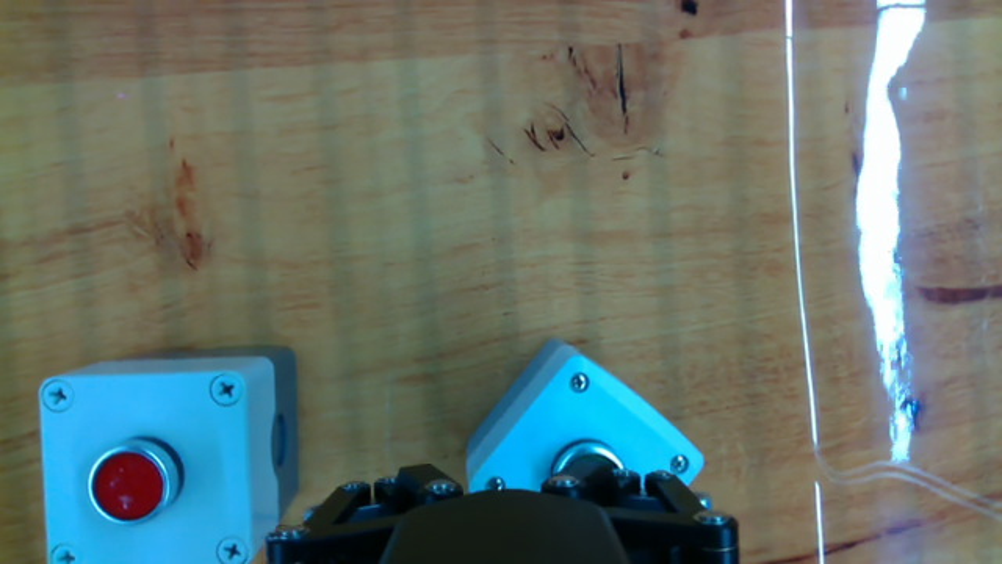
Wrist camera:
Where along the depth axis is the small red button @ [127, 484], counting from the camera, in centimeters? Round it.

25 cm

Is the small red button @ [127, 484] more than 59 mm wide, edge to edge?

No

